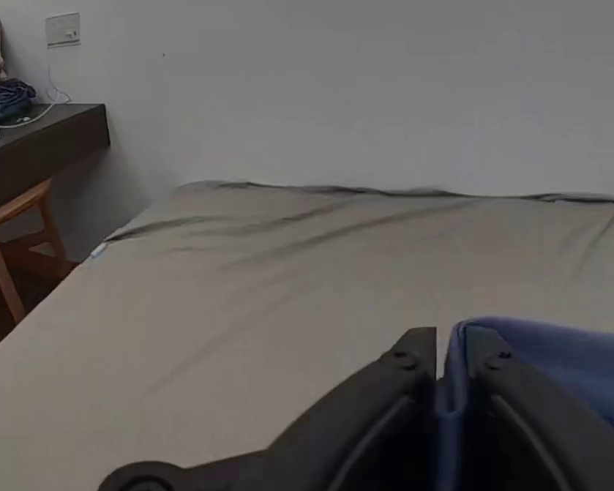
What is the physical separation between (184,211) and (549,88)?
103.0 cm

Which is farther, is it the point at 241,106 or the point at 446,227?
the point at 241,106

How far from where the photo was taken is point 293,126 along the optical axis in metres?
1.14

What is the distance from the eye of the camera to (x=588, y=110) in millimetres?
891

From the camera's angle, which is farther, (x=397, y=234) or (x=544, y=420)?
(x=397, y=234)

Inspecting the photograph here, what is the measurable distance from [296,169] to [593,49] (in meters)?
0.90

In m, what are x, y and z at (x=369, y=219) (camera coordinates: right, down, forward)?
(0.154, -0.062, 1.020)

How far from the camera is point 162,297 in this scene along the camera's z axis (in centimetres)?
79.2

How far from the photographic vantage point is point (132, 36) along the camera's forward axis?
113.1 centimetres

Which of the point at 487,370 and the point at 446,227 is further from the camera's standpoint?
the point at 446,227

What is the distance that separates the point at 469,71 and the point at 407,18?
21.2cm

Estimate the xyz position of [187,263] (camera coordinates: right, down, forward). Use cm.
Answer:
(-25.6, 4.4, 89.2)

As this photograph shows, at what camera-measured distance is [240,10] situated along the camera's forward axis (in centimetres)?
101.2

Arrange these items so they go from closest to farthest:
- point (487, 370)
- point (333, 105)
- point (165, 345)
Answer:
point (487, 370) < point (165, 345) < point (333, 105)

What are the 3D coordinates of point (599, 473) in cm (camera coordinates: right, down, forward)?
(4.2, 4.1, 5.1)

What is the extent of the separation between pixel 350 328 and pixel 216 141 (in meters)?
0.77

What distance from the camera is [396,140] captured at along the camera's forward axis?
1081 mm

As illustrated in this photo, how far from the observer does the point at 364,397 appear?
3.44 inches

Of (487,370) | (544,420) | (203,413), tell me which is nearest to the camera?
(544,420)

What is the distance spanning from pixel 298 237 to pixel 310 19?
0.55 metres

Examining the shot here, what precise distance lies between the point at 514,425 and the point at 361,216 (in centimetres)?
96.8

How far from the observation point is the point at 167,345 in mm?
680

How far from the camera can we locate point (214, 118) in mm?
1187
